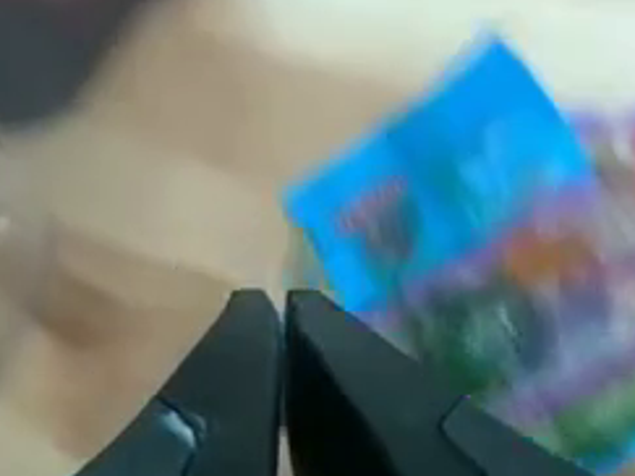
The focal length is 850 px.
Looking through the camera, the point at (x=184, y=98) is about 25.8 centimetres away.
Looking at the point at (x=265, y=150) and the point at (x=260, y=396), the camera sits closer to the point at (x=260, y=396).
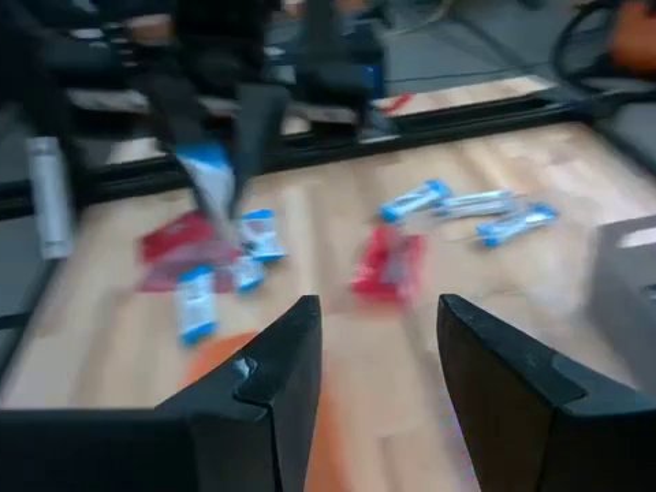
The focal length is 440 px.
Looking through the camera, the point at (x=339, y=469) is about 31.8 centimetres away.
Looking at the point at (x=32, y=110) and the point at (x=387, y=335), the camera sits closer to the point at (x=387, y=335).
